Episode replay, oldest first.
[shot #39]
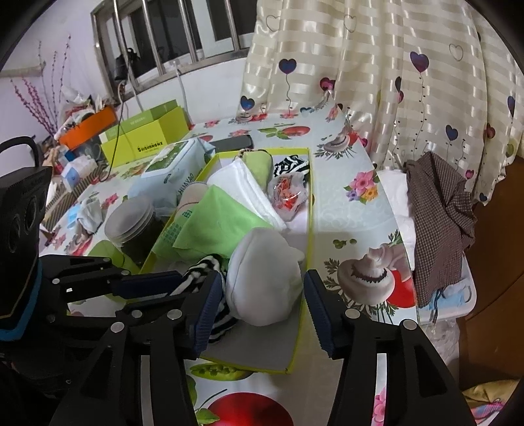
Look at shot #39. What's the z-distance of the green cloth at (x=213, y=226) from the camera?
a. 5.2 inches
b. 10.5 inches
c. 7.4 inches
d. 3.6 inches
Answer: c. 7.4 inches
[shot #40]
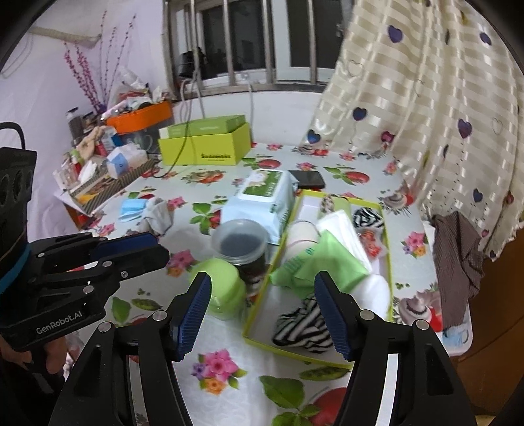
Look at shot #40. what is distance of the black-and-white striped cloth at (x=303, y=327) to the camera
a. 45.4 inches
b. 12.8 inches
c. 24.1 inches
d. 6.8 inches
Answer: d. 6.8 inches
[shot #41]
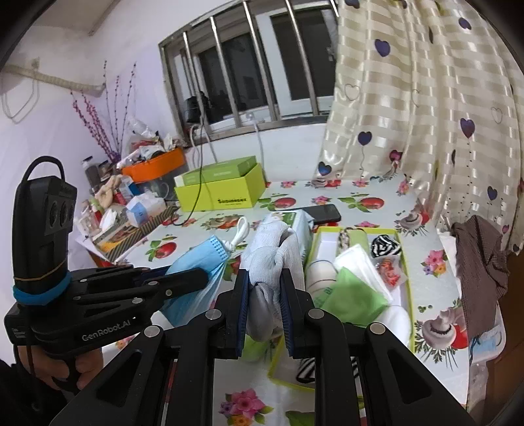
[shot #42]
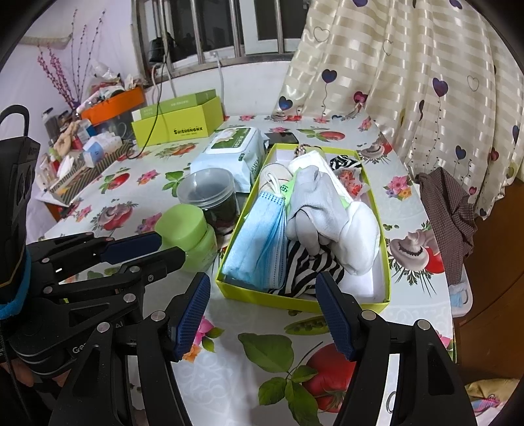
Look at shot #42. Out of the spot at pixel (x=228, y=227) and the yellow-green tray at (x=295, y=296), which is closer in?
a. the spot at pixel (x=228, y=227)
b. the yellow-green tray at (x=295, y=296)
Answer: b. the yellow-green tray at (x=295, y=296)
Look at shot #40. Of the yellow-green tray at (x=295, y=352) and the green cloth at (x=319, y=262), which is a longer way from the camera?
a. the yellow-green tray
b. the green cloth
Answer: b. the green cloth
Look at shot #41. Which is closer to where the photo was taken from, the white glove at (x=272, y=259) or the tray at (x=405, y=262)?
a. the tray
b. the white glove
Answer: b. the white glove
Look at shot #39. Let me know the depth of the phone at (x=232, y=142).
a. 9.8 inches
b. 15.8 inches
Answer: b. 15.8 inches
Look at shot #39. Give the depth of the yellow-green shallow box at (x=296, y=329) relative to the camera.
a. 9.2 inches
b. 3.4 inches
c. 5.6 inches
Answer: c. 5.6 inches
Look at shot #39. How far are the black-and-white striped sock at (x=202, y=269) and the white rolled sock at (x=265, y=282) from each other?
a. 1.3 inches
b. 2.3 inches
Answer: b. 2.3 inches
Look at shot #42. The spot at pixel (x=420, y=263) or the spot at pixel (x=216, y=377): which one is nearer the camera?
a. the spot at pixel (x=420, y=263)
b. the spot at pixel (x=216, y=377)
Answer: b. the spot at pixel (x=216, y=377)
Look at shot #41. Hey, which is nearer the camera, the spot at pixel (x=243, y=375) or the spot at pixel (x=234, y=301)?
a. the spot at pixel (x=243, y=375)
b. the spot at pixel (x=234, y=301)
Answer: b. the spot at pixel (x=234, y=301)
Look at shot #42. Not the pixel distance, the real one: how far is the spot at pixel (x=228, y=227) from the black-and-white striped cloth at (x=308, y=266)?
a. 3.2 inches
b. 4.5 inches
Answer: b. 4.5 inches
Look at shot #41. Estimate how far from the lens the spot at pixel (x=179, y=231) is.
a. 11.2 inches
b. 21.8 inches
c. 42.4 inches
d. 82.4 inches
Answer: b. 21.8 inches
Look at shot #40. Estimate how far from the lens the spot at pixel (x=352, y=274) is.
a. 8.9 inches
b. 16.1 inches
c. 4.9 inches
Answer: a. 8.9 inches
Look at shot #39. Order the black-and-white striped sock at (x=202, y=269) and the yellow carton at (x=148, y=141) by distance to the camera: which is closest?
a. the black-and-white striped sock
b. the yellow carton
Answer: a. the black-and-white striped sock
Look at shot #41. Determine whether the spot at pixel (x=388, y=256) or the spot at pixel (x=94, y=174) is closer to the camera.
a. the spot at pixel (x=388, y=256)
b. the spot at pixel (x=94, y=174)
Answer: a. the spot at pixel (x=388, y=256)
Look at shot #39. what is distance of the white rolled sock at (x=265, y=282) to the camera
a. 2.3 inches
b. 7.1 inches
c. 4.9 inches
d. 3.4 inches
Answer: c. 4.9 inches
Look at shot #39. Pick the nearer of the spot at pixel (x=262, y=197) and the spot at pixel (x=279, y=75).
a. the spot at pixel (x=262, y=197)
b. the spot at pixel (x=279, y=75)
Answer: a. the spot at pixel (x=262, y=197)
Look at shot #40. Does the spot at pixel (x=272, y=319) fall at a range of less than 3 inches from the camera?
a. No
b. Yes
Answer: a. No
